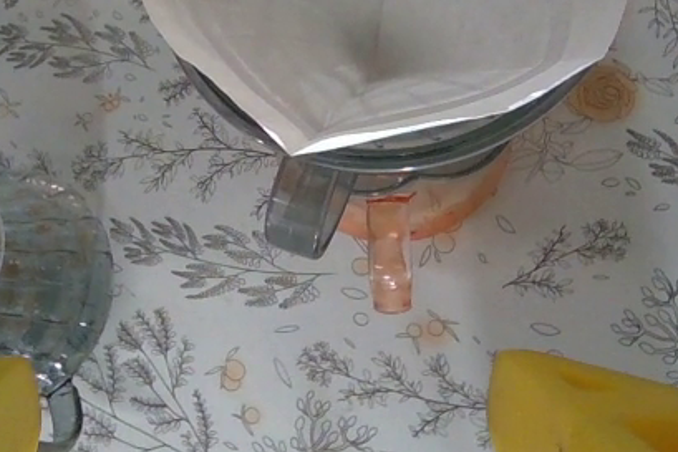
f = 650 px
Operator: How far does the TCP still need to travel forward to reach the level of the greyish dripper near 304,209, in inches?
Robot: 2.3 inches.
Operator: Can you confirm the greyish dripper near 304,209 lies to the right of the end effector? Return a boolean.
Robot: True
